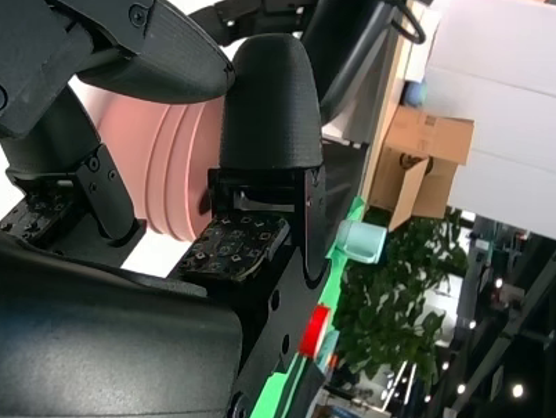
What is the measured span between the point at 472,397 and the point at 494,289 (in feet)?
3.370

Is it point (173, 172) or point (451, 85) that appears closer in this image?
point (173, 172)

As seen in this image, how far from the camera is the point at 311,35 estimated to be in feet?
1.135

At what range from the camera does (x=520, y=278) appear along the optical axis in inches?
206.24

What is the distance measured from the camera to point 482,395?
17.134ft

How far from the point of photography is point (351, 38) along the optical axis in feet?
1.096

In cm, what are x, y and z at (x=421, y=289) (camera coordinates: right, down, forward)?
(100.9, 57.1, 393.7)

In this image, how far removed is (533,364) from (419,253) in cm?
220.5

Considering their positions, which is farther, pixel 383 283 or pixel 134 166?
pixel 383 283

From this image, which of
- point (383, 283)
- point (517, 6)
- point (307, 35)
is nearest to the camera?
point (307, 35)

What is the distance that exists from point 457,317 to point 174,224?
530.2cm

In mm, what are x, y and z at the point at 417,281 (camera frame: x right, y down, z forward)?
(979, 512, 3933)

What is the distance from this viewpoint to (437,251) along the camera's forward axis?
4030 mm

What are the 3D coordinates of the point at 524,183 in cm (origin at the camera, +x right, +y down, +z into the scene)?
(101.1, -10.6, 227.3)

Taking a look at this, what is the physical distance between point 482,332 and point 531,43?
3933 mm

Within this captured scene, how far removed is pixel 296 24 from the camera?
36.7cm

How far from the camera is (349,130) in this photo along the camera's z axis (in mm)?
1939

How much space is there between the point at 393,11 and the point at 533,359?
561.1 cm

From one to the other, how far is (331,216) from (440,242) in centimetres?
315.4

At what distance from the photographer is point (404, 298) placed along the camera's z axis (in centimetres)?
390.3

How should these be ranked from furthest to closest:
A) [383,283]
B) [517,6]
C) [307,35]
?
[383,283]
[517,6]
[307,35]

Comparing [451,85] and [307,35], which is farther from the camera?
[451,85]

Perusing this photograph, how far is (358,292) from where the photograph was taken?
3804 millimetres
